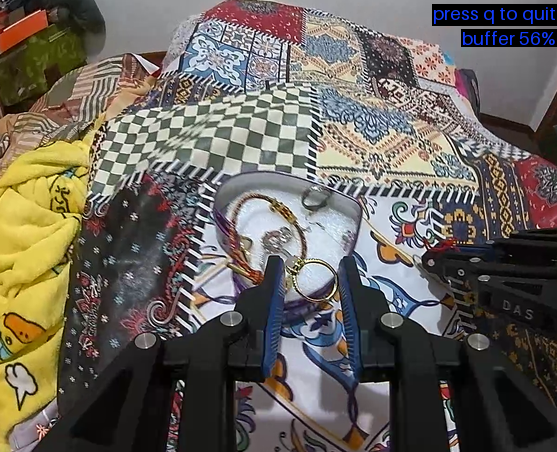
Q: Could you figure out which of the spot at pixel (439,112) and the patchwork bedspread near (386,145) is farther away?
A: the spot at pixel (439,112)
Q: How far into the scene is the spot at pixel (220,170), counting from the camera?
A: 23.6 cm
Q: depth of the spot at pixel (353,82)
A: 52.3 cm
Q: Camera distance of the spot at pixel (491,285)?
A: 12.1 cm
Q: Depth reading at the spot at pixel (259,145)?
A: 25.0 cm
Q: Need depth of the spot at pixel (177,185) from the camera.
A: 22.0 cm
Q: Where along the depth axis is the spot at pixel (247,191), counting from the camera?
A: 19.4 cm
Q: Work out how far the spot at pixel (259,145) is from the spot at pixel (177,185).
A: 8.3 cm
